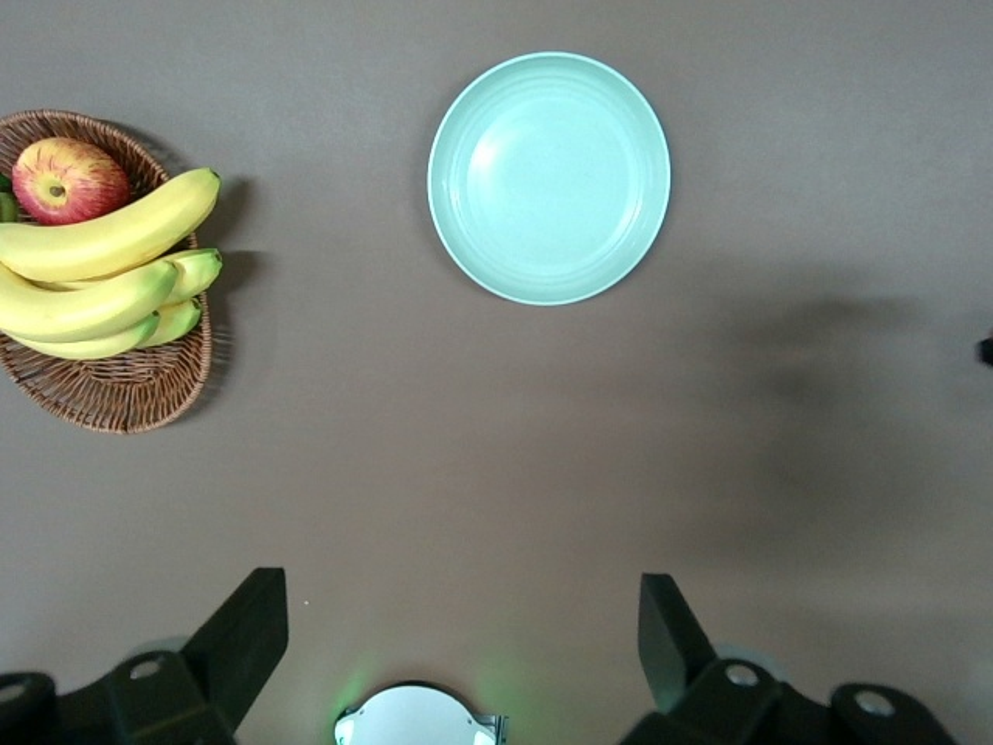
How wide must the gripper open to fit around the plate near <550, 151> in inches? About 7.8 inches.
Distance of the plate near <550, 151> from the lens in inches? About 19.8 inches.
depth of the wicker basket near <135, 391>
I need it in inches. About 22.5 inches.
